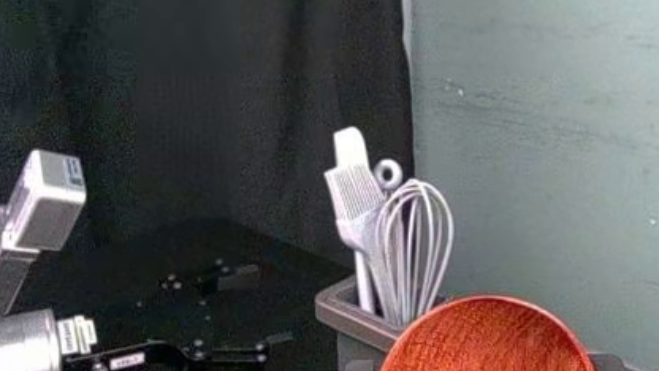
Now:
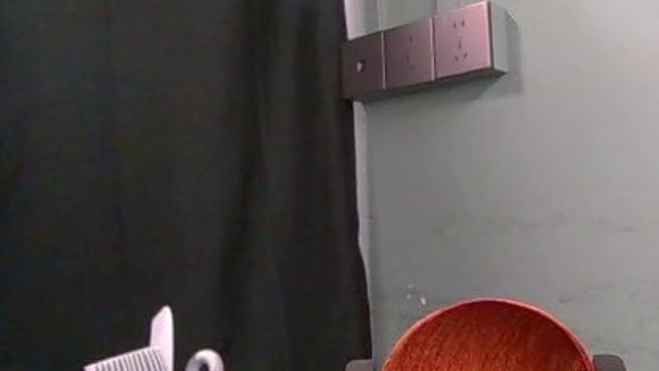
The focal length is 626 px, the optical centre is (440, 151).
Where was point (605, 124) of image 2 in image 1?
out of view
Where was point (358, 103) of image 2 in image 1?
out of view
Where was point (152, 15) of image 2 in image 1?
out of view
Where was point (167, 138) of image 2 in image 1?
out of view
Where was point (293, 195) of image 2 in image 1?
out of view
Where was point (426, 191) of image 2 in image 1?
out of view
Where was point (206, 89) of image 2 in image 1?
out of view
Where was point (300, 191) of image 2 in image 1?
out of view
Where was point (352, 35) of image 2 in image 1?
out of view
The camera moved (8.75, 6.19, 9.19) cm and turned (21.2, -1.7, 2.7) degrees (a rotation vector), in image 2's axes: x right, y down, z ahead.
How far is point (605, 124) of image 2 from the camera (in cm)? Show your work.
In image 1: out of view, so can't triangulate
Depth by eye ≈ 71.4 cm
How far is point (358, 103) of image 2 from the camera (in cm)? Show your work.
In image 1: out of view, so can't triangulate
Depth by eye ≈ 92.9 cm
